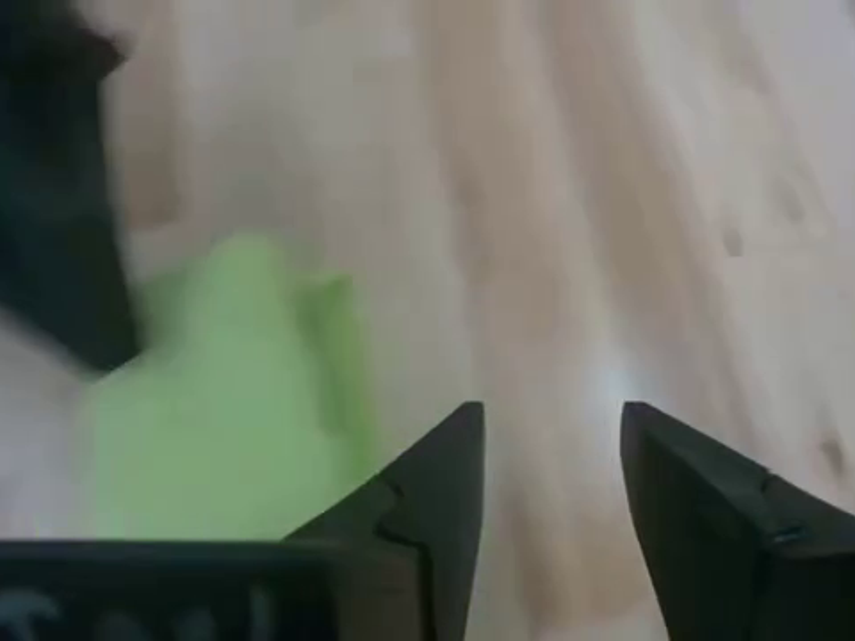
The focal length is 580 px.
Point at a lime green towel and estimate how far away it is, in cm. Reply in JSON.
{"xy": [232, 417], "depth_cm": 17.2}
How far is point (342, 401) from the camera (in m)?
0.17
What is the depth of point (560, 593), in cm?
16.0
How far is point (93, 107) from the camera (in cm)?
12.7
